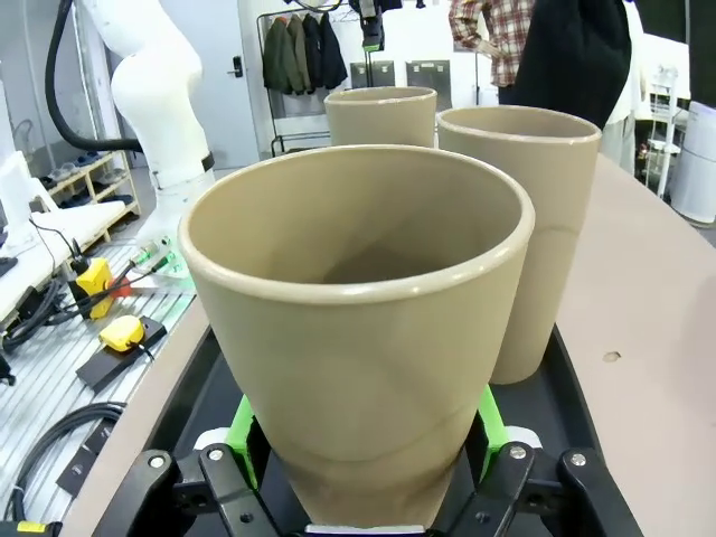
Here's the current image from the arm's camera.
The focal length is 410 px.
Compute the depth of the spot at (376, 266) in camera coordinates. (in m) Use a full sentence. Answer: The spot at (376, 266) has a depth from the camera of 0.136m.
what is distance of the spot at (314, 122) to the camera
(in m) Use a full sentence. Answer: The camera is separated from the spot at (314, 122) by 3.877m.
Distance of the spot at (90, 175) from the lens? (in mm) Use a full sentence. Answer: In this image, the depth of the spot at (90, 175) is roughly 2632mm.
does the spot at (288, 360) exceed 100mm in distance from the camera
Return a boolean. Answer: false
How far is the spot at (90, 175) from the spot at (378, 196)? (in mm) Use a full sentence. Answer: From the spot at (90, 175) to the spot at (378, 196) it is 3405mm.
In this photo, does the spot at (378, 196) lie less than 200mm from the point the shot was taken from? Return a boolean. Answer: true
